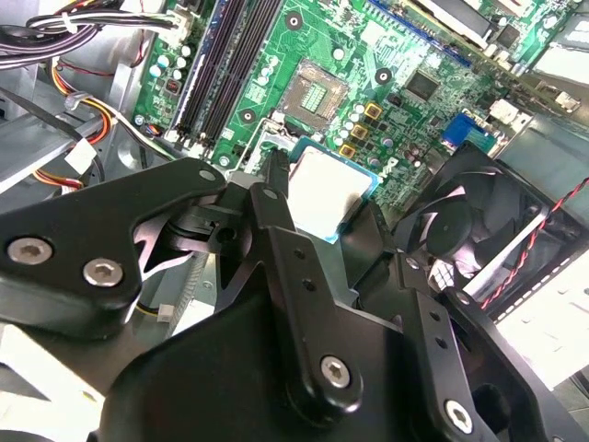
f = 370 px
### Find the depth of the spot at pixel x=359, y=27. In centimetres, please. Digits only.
25

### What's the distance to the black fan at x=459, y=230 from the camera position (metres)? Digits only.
0.21

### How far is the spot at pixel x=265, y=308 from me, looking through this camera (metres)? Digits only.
0.08

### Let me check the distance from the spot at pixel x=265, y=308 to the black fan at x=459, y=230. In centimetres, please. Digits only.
17

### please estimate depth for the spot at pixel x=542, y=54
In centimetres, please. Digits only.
26

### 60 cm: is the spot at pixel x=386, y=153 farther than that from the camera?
no

